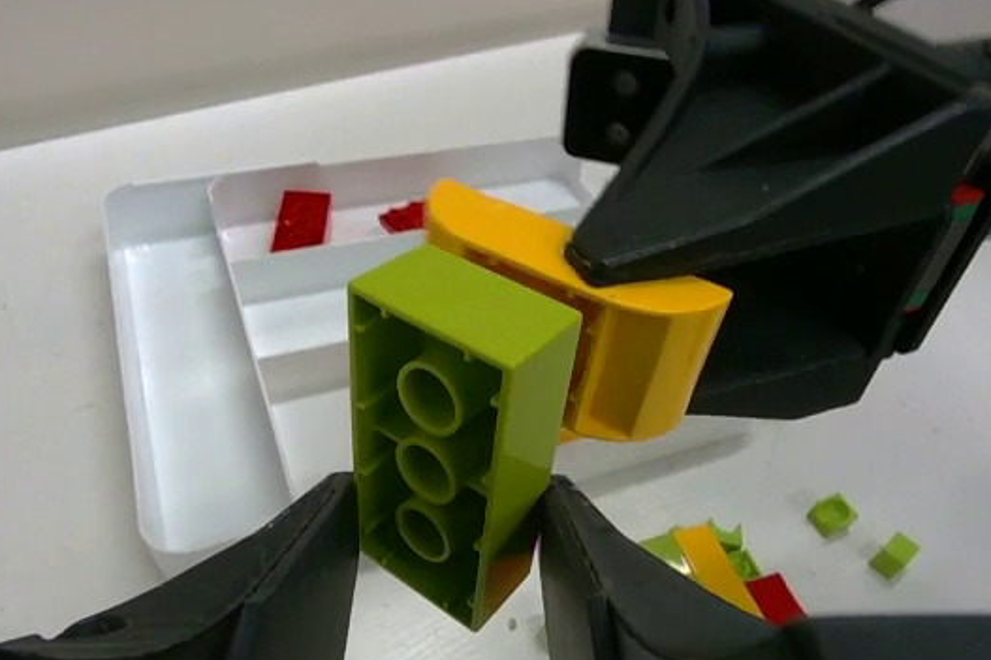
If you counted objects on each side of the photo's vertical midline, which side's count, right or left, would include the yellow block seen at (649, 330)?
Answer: right
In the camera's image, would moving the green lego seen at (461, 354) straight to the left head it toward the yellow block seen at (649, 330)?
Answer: no
